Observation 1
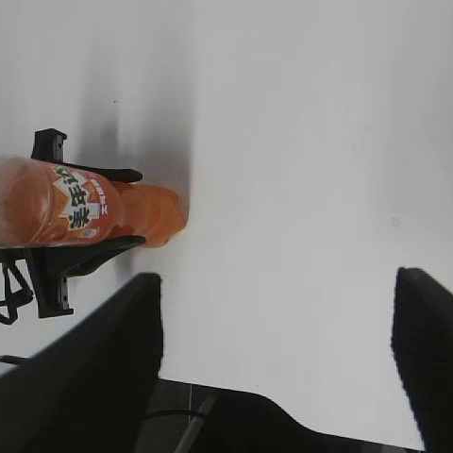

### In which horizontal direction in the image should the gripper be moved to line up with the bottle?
left

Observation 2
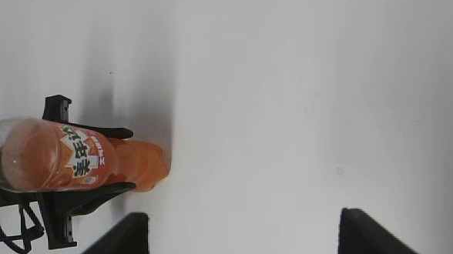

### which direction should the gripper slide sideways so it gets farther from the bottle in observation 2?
right

